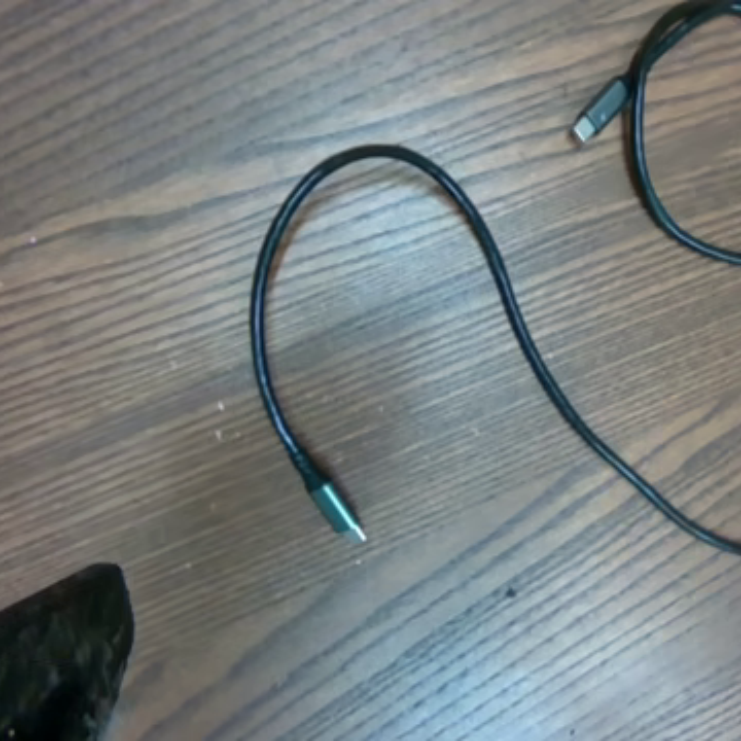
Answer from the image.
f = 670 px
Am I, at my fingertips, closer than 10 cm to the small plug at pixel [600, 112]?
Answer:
No
